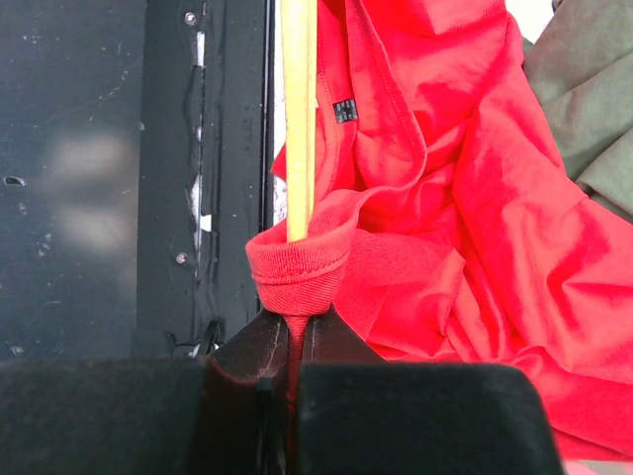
Question: How long would a straight line from the spot at pixel (263, 269) to the spot at pixel (43, 59) be? Measure in m. No need to be exact.
Answer: around 0.45 m

Question: Guess how far the spot at pixel (491, 237) is from the lens. Measure in m. No need to be exact.
Answer: around 0.25 m

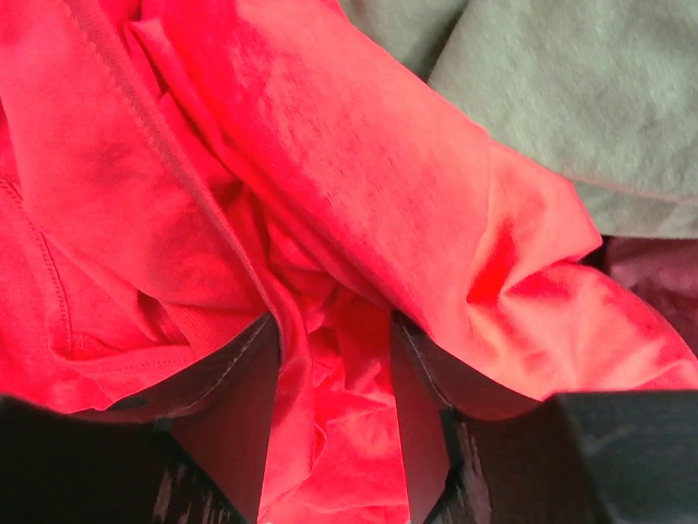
Question: How long would a straight line from the spot at pixel (276, 218) to the spot at pixel (509, 294) be? Measure in m. No need to be exact.
Answer: around 0.08 m

Question: Guess how far the spot at pixel (682, 231) is from the lens. Measure in m. No need to be exact.
Answer: around 0.15 m

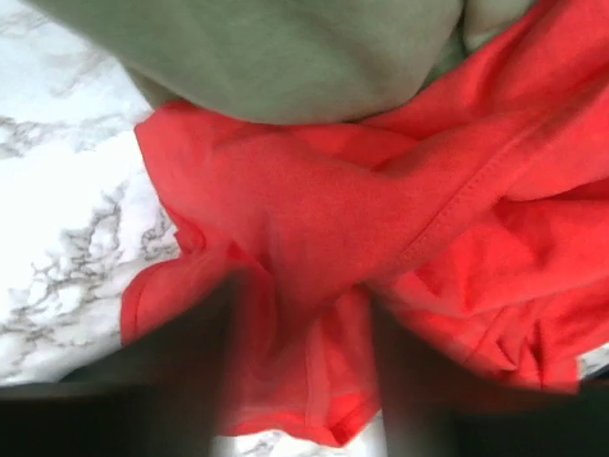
Question: How long would a straight line from the spot at pixel (505, 77) to the spot at pixel (325, 152) be? Measure in m. No need to be exact.
Answer: around 0.06 m

Question: Guess how far the spot at pixel (505, 77) is from the lens. Measure in m. No need to be exact.
Answer: around 0.16 m

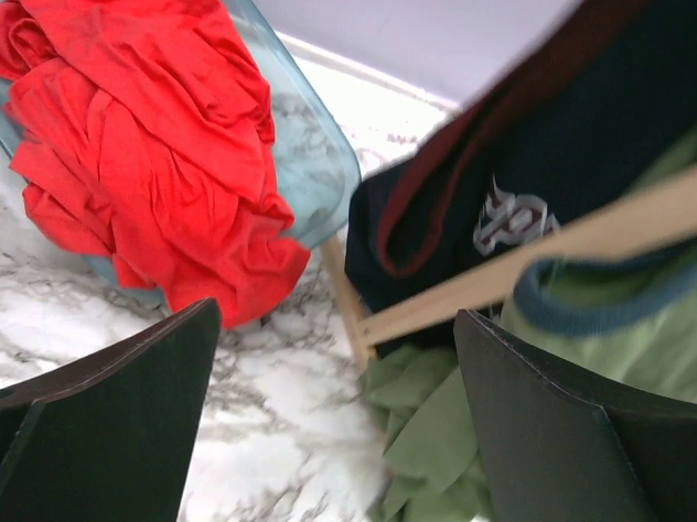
Question: How long would a straight line from the spot at pixel (576, 332) to the spot at pixel (172, 352) be? Measure in m. No need to be exact.
Answer: around 0.17 m

Question: Guess how far the spot at pixel (140, 457) is from the lens. Measure in m. No need to be exact.
Answer: around 0.10 m

